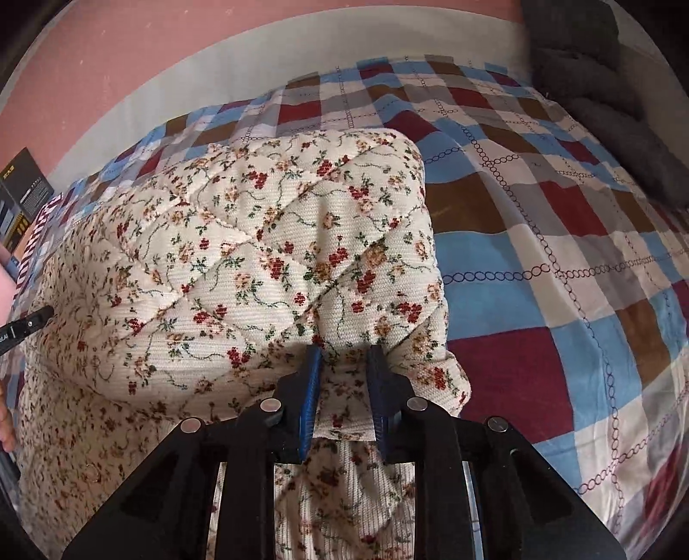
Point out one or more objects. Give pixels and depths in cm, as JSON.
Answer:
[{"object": "floral garment", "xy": [267, 241], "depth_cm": 11.7}, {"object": "checkered bedspread", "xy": [560, 258], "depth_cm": 15.9}]

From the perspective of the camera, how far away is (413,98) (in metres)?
0.34

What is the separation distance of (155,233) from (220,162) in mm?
58

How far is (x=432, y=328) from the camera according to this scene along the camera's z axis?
0.10 m

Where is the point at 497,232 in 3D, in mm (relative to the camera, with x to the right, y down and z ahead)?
(120, -44, 177)

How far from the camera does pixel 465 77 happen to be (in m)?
0.38

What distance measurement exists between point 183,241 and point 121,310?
4.7cm

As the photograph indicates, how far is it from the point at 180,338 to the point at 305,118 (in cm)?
39.2

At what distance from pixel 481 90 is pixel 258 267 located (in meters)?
0.55

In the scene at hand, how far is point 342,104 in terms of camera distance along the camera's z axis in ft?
1.21

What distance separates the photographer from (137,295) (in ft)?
0.32

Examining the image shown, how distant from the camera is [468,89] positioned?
353 mm

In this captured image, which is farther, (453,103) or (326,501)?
(453,103)

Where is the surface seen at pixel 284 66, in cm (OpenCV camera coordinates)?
(-12.6, -48.8, 41.8)

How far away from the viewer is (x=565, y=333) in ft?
0.41

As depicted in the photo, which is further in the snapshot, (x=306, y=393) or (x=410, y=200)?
(x=410, y=200)

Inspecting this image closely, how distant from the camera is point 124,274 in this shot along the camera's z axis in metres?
0.10

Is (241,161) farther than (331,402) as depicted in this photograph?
Yes
